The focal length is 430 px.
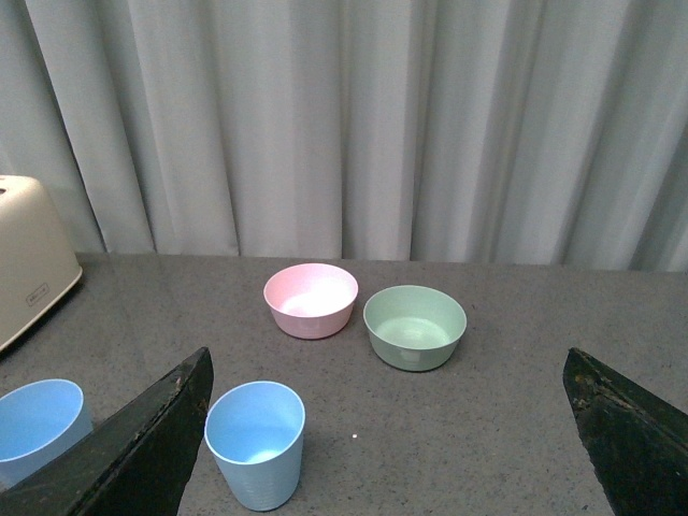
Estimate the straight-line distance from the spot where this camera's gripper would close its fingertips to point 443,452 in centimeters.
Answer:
34.1

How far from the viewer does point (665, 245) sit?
672mm

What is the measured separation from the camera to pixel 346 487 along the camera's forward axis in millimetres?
365

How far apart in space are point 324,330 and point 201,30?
0.409 metres

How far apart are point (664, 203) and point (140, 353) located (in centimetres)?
77.3

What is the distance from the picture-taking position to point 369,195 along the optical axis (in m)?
0.663

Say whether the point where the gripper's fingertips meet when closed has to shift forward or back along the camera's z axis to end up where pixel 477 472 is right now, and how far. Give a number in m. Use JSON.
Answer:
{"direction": "forward", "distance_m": 0.275}

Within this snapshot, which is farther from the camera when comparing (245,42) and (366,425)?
(245,42)

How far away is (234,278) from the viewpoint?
2.136 feet

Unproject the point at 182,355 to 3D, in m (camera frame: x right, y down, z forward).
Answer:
(-0.193, 0.110, 0.508)

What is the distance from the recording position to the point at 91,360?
50.1 centimetres

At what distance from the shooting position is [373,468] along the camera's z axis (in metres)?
0.380

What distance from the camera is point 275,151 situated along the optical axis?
616 mm

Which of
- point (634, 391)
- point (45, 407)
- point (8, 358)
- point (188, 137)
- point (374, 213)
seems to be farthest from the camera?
point (374, 213)

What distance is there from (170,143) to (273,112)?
0.152m

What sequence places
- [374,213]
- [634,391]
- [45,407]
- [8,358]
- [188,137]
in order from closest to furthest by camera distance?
[634,391] < [45,407] < [8,358] < [188,137] < [374,213]

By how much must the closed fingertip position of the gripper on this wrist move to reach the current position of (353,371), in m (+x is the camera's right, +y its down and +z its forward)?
(0.002, 0.100, 0.382)

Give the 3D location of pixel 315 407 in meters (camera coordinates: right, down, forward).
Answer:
(-0.030, 0.149, 0.439)

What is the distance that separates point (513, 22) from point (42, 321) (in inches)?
28.57

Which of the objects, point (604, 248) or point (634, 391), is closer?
point (634, 391)

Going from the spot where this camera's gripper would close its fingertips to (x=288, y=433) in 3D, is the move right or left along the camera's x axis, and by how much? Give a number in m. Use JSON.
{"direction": "left", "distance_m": 0.057}

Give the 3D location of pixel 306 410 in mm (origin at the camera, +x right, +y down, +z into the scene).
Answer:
(-39, 150, 437)

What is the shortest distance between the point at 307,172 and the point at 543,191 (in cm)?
36.3

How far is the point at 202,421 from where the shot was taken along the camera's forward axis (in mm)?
93

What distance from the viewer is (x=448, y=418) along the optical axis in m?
0.427

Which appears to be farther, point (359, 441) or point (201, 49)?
point (201, 49)

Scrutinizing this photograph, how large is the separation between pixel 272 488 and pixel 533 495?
219 mm
